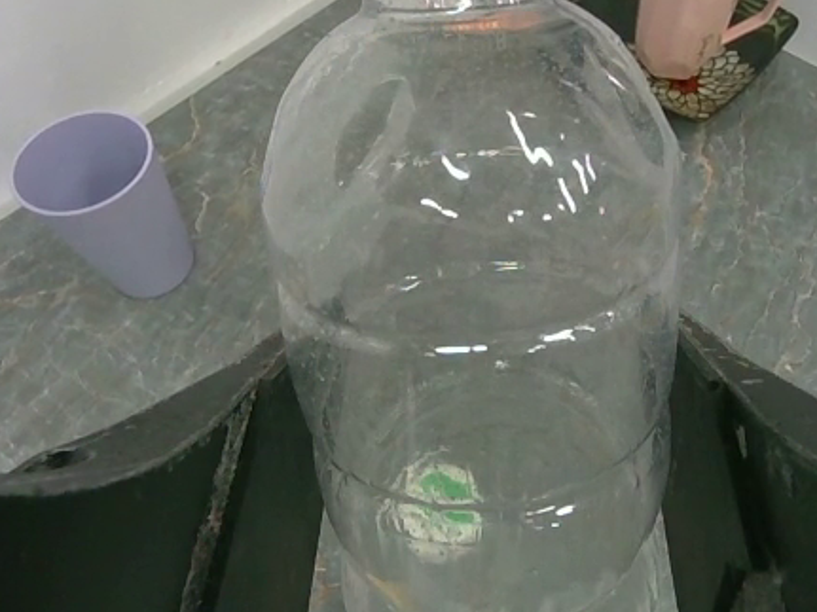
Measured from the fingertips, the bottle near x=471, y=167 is 0.069 meters away.
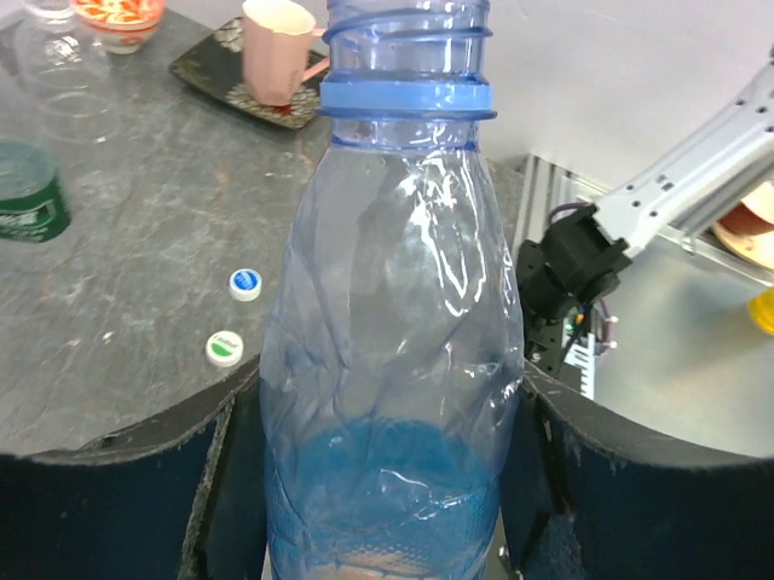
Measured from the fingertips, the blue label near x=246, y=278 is 0.360 meters away.
